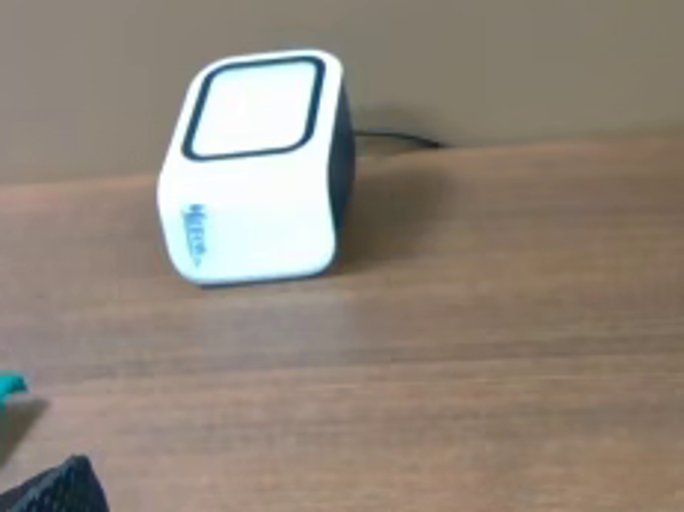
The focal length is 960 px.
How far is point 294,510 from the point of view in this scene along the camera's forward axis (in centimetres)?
38.1

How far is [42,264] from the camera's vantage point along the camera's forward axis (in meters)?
0.604

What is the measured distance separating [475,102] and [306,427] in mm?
282

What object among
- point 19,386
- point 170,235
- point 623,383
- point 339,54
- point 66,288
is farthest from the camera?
point 339,54

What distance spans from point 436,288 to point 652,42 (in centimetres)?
22.3

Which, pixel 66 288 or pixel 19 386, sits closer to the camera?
pixel 19 386

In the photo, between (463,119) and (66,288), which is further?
(463,119)

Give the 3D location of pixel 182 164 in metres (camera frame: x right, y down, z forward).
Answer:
(-0.079, -0.049, 0.530)

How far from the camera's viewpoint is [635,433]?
369mm

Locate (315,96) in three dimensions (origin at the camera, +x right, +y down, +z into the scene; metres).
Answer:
(-0.013, -0.089, 0.544)

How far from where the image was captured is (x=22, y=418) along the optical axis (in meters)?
0.473

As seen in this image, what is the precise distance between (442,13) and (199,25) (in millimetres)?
156

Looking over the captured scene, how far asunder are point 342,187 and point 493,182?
10.2 centimetres

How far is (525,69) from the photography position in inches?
23.71

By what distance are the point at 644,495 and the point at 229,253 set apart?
264 mm

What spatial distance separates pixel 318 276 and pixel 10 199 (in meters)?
0.270

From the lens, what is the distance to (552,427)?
0.383m

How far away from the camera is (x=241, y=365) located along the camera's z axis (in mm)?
471

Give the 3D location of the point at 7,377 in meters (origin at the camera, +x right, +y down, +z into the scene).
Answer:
(-0.141, 0.051, 0.473)

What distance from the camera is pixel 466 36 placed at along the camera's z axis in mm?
600

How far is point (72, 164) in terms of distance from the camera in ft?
2.337

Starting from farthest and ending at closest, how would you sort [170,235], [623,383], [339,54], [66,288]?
[339,54] > [66,288] > [170,235] > [623,383]
